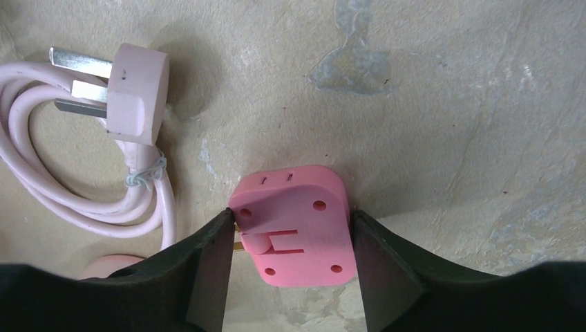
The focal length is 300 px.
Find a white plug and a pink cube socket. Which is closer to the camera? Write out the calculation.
White plug: pixel (133, 96), depth ≈ 9.9 cm
Pink cube socket: pixel (287, 204), depth ≈ 13.3 cm
Compare the depths: 9.9 < 13.3
Answer: white plug
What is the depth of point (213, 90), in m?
0.130
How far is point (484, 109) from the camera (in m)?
0.116
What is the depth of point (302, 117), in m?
0.130
